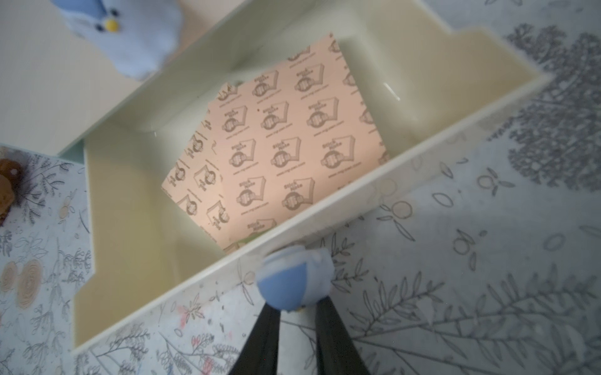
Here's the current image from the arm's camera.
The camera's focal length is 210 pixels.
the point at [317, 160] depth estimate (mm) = 95
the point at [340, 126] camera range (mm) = 94
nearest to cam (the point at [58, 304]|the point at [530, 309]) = point at [530, 309]
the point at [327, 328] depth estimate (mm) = 73
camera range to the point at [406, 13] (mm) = 82
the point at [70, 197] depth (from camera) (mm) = 199
